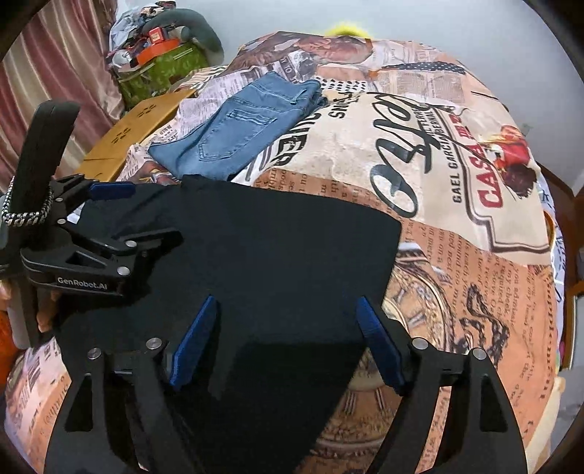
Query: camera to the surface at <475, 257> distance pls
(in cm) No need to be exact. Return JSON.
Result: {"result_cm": 16}
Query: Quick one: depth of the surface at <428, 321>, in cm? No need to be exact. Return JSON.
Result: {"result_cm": 12}
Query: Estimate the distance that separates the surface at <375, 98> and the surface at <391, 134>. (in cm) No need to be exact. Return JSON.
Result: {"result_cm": 11}
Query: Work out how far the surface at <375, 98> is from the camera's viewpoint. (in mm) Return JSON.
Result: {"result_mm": 277}
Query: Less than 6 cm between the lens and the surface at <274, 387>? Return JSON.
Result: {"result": false}
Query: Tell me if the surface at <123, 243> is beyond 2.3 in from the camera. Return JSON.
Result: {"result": true}
